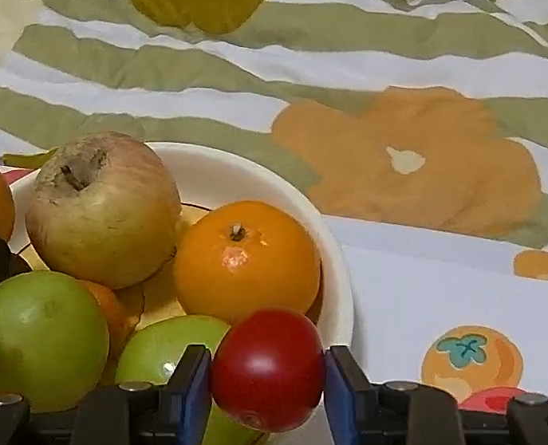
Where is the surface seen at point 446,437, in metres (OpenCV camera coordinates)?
(0.025, 0.031, 0.081)

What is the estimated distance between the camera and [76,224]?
239mm

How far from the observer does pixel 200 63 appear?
0.740 m

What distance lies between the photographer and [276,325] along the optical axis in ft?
0.455

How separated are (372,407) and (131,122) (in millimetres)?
625

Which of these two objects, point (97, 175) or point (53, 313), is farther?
point (97, 175)

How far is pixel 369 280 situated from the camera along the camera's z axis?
0.290 meters

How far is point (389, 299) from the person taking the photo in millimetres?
281

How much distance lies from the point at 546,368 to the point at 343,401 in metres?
0.178

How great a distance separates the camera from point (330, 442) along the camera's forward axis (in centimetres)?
23.2

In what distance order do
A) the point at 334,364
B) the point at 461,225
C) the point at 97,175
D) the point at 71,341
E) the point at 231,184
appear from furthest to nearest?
the point at 461,225, the point at 231,184, the point at 97,175, the point at 71,341, the point at 334,364

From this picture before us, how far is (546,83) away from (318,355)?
0.615m

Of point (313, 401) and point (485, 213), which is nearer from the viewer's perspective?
point (313, 401)

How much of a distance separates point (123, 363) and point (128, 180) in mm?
80

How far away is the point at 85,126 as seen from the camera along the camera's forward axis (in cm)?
69.5

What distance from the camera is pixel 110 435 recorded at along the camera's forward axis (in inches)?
3.21

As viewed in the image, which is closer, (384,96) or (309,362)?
(309,362)

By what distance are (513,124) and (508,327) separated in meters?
0.409

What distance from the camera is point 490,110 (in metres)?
0.629

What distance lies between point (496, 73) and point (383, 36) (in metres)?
0.149

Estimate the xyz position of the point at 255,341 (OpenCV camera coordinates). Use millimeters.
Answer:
(-4, 27, 135)

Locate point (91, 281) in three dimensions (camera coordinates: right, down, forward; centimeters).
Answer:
(-8.0, 2.6, 25.2)

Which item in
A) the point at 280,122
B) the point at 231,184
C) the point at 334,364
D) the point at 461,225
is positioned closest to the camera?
the point at 334,364
